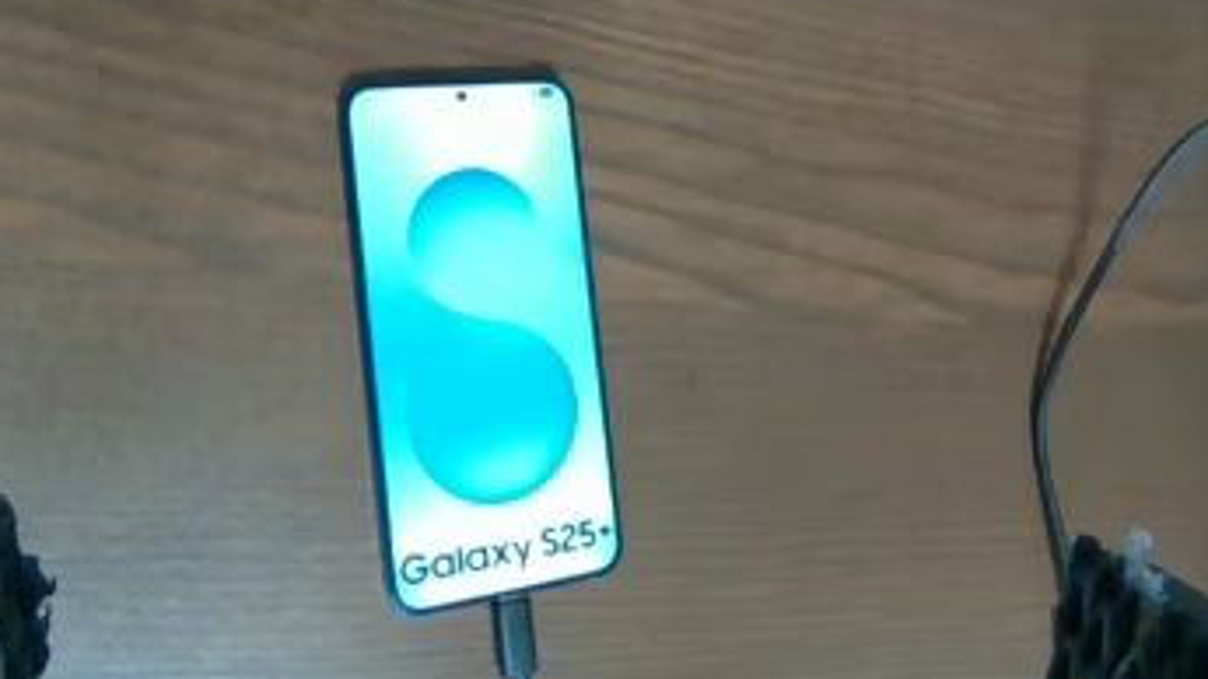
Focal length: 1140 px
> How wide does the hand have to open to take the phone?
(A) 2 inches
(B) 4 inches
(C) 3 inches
C
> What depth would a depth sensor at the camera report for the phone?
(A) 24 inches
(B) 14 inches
B
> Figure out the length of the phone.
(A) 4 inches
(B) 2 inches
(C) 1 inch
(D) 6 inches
D
